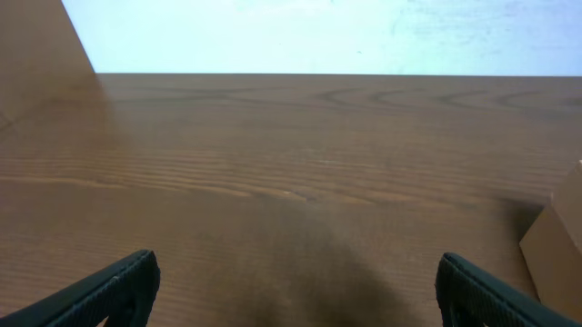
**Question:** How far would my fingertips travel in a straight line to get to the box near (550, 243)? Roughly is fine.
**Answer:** 24 centimetres

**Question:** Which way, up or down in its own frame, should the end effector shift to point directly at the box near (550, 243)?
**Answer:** down

